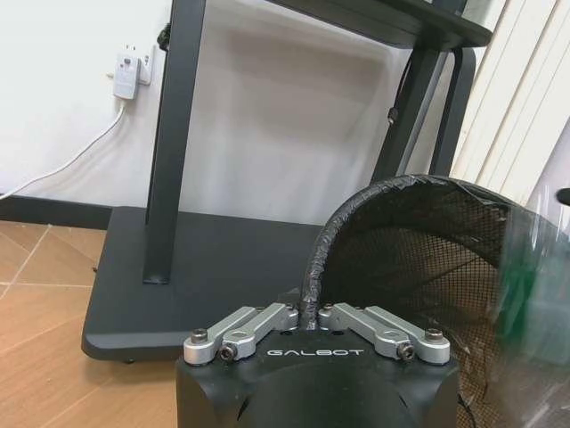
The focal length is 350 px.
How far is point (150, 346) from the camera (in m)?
0.446
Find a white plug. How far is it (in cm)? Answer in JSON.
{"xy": [127, 66], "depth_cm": 68.7}
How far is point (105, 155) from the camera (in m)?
0.771
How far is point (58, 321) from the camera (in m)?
0.549
